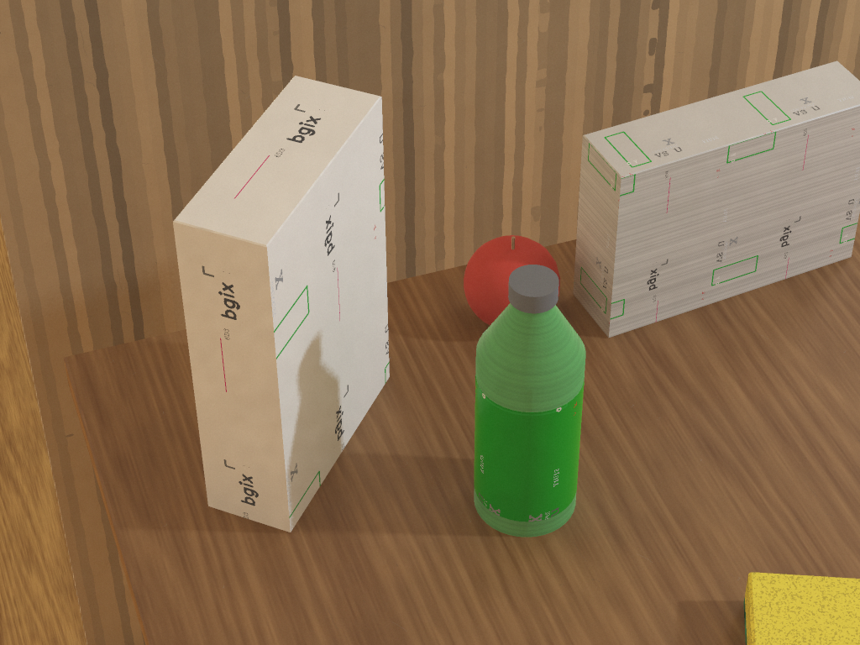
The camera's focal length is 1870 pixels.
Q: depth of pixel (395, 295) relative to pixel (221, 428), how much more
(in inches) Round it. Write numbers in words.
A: nine inches
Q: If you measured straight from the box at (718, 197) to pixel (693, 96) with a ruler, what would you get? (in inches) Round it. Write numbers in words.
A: nineteen inches
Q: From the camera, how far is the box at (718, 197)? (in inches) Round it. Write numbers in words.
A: fifty-two inches
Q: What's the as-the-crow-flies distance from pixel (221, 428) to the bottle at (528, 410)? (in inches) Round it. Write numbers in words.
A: eight inches
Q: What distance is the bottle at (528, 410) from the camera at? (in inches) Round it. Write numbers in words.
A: forty-five inches
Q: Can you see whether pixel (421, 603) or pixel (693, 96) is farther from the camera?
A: pixel (693, 96)
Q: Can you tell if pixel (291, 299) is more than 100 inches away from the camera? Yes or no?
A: no
